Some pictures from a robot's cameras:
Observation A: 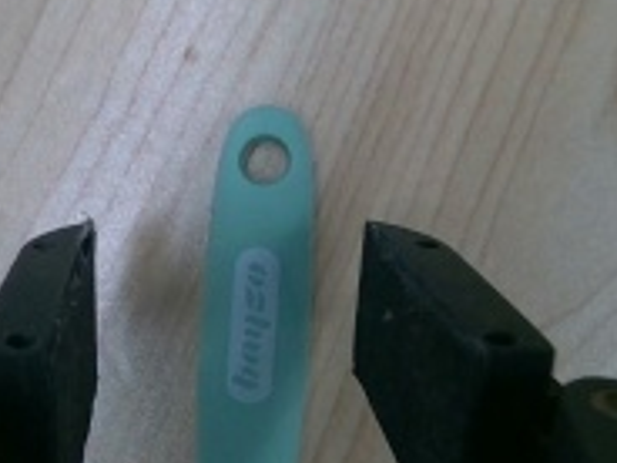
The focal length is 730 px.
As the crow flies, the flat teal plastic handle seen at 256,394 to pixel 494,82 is 6 centimetres.
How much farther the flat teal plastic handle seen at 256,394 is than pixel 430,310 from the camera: 4 centimetres.
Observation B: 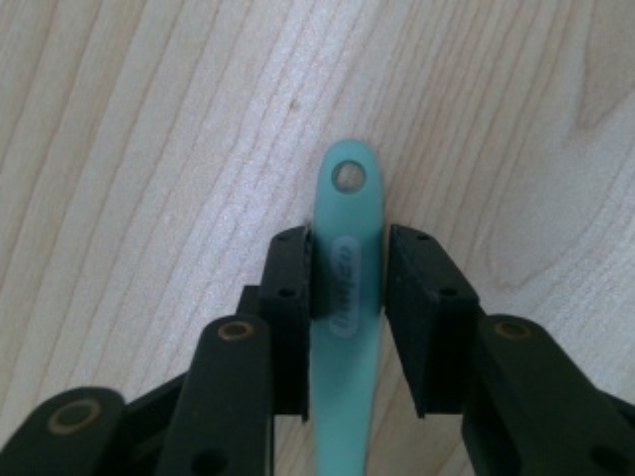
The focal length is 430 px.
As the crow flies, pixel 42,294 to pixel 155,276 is 3 centimetres.
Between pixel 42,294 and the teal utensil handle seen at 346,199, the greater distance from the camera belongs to pixel 42,294.
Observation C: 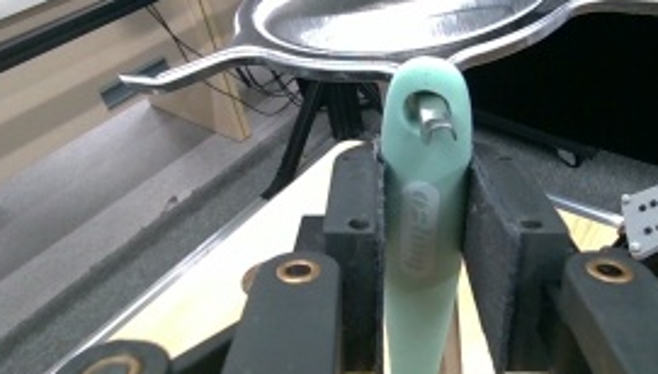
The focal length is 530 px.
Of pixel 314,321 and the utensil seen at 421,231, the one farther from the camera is the utensil seen at 421,231.
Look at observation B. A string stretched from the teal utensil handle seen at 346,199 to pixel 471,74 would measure 5 centimetres.
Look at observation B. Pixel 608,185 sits 10 centimetres from the camera.
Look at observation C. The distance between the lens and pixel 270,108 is 208 centimetres.
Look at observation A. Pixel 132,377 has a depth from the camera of 12 centimetres.
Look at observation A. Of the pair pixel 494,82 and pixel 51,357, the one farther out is pixel 494,82.
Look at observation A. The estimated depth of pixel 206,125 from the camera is 12 centimetres.
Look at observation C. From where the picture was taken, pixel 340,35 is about 11 centimetres away.
